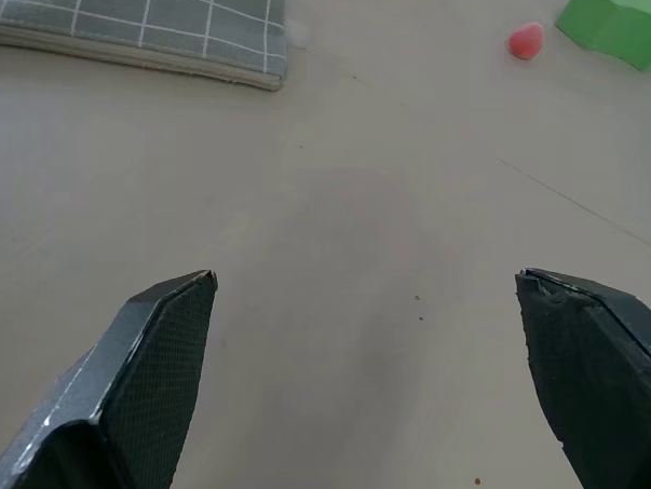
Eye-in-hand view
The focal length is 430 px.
| Euclidean the pouch at column 148, row 25–the spot at column 507, row 43 | 0.381 m |
| 3D distance between the spot at column 390, row 173 and the spot at column 136, row 23 | 0.183 m |
| the pouch at column 148, row 25 depth (from camera) | 0.261 m |
| the spot at column 633, row 254 camera range | 0.308 m |
